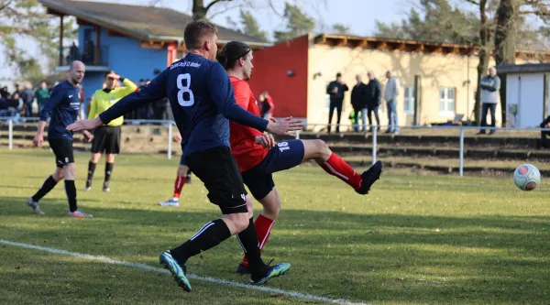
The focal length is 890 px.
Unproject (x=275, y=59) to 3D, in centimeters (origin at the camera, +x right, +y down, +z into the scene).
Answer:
(2, -468, 4481)

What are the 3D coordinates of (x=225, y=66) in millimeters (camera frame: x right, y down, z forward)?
(-413, -712, 7387)

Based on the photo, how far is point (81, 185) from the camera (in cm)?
1839

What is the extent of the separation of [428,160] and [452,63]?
972 inches

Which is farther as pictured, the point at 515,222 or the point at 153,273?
the point at 515,222

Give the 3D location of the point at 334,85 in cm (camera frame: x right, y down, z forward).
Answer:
(193, -218, 2917)

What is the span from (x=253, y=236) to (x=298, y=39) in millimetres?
36686

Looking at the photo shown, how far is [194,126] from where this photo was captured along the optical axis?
6.55 meters

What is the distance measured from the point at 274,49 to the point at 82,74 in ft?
109

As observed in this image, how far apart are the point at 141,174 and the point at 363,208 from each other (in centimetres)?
958

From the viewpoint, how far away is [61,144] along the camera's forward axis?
12.2 m

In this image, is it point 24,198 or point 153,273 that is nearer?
point 153,273

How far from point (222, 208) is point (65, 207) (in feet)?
24.3

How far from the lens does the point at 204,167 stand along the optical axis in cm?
650

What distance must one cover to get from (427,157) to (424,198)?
372 inches

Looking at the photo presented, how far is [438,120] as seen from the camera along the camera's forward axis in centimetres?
4831

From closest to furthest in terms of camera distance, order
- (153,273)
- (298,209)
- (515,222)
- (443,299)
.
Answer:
(443,299)
(153,273)
(515,222)
(298,209)

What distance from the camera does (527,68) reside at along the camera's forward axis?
103 feet

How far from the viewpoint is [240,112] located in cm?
622

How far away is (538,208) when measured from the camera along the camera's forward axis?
13.5 m

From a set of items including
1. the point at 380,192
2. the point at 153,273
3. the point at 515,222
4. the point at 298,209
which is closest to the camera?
the point at 153,273

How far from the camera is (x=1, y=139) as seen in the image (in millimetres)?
36219

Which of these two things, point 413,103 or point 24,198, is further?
point 413,103
